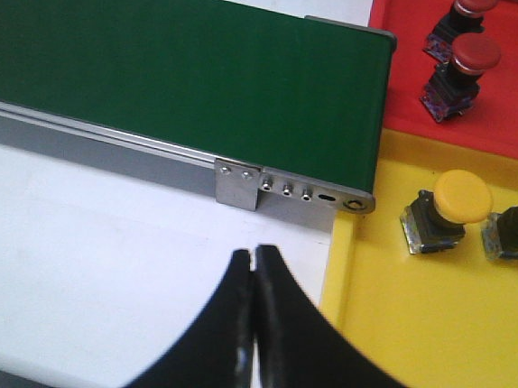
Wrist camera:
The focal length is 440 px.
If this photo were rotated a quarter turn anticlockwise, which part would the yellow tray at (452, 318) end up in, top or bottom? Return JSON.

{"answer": "top"}

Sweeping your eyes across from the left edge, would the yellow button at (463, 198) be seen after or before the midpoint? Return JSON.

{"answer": "after"}

